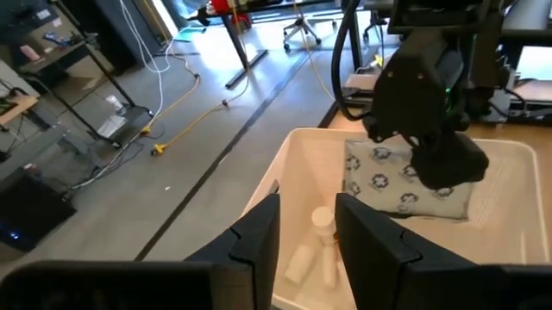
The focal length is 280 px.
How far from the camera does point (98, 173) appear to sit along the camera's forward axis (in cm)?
249.1

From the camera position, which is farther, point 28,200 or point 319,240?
point 28,200

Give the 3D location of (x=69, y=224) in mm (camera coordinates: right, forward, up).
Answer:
(-1628, 2152, -521)

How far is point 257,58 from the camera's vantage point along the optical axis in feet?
10.49

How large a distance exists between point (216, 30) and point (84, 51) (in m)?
2.30

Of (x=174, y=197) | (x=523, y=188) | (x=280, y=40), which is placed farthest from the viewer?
(x=280, y=40)

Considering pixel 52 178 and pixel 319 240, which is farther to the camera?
pixel 52 178

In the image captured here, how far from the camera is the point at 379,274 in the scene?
7.3 cm

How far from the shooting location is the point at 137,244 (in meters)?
1.81

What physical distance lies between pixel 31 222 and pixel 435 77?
2741 millimetres

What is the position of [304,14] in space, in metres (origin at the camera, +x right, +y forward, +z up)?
(0.317, 3.327, 1.719)

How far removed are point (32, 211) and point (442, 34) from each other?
2.72 m

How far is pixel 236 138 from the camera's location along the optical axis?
7.572ft

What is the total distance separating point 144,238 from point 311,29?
269.7cm

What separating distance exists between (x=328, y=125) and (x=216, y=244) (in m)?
0.81

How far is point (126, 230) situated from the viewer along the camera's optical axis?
193.0 cm

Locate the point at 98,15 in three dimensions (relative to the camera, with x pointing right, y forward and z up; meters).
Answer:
(-2.161, 3.321, 1.705)

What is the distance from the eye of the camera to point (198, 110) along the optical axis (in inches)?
109.61

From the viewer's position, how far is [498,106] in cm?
65.3

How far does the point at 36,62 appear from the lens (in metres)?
2.20

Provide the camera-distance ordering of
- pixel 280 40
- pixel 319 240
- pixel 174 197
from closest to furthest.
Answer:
pixel 319 240 < pixel 174 197 < pixel 280 40

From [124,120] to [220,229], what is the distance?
1791 millimetres

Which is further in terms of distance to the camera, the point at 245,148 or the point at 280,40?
the point at 280,40
